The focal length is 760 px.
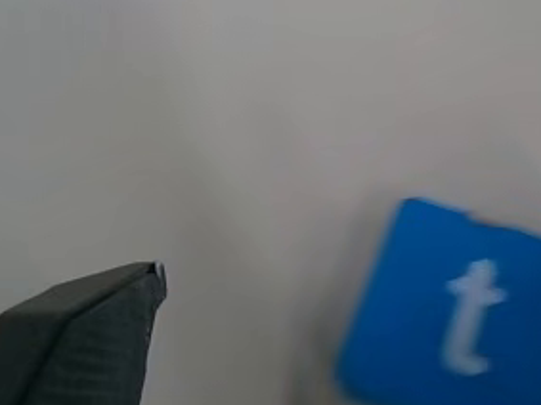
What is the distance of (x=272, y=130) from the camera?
0.148 m

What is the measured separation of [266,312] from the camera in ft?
0.419

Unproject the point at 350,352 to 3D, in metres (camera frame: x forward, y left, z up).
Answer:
(0.108, -0.012, -0.022)

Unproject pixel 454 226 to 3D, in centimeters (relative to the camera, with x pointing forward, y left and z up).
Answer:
(11.6, -2.9, -0.4)

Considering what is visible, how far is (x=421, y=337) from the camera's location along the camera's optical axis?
107 millimetres

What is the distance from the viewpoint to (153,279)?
0.101 meters

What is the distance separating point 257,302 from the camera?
129 millimetres

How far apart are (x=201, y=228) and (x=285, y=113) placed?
0.029 metres

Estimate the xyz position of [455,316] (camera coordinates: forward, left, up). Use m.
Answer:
(0.108, -0.027, -0.017)

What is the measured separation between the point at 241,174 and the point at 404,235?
0.039 m

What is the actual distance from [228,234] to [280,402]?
0.033 m

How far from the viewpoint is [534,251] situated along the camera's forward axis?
11.2 centimetres

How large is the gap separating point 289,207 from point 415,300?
3.6 cm

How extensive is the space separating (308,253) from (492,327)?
38mm

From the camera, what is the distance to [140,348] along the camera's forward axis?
0.320 feet

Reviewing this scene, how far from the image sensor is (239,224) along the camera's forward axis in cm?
13.8

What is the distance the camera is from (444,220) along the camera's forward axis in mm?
116
